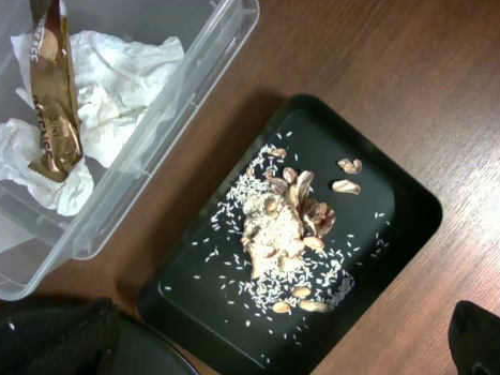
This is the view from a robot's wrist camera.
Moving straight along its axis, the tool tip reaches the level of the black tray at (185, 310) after 0.217 metres.
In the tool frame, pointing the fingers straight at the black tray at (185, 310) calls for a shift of 0.106 metres left and 0.205 metres down.
